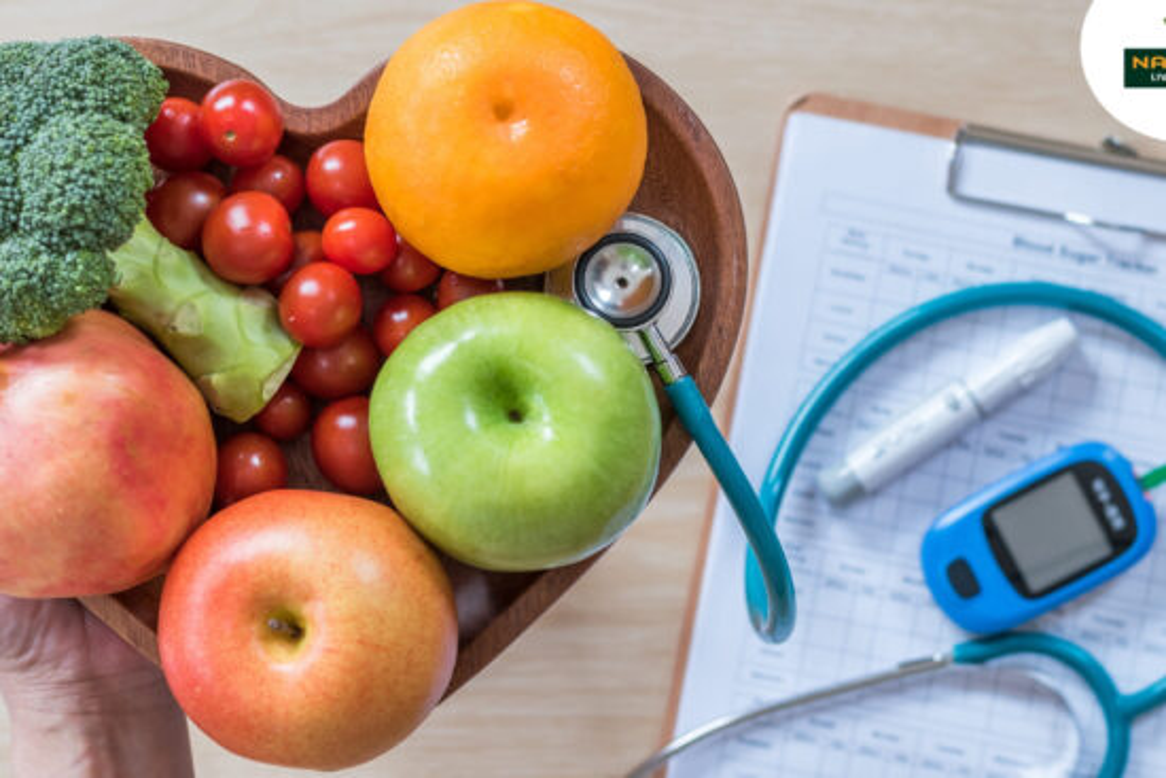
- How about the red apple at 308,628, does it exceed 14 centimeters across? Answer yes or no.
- No.
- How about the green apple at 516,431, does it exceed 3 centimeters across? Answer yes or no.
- Yes.
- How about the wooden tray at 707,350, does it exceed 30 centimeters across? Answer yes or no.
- No.
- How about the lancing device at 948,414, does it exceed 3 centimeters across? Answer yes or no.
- No.
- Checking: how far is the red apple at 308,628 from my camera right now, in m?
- Roughly 0.443 meters.
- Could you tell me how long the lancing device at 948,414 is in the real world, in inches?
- Roughly 3.8 inches.
